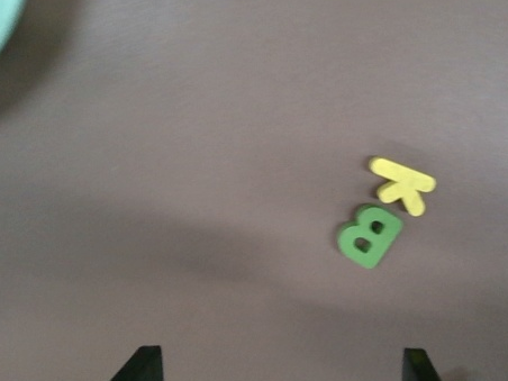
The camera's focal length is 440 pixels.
Q1. Is the gripper to the right or left of the small green letter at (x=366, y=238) in the image?
A1. Left

Q2. Considering only down and up in the image, which one brings the gripper closer to the small green letter?
A2. Up

